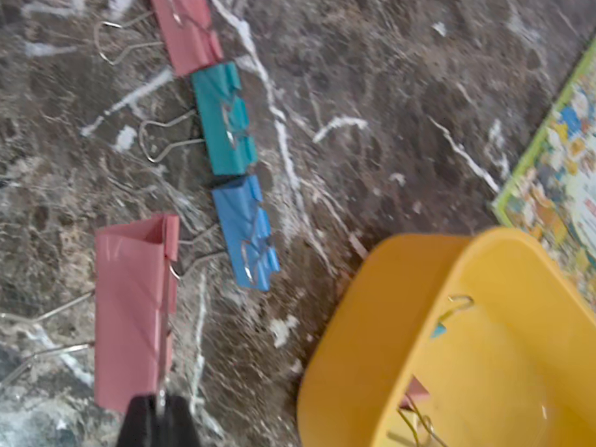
* **point <511, 72> observed depth:** 0.373 meters.
* **point <560, 310> observed depth:** 0.316 meters.
* **larger camera distance point <157, 179> or point <309, 201>:** Point <309, 201>.
* **point <134, 182> depth estimate:** 0.199 meters.
* **Euclidean distance point <145, 196> to point <560, 310>:** 0.247 meters.
* **point <81, 25> distance from viewpoint:** 0.175 meters.
* **distance from camera to point <145, 196>:** 0.203 meters.
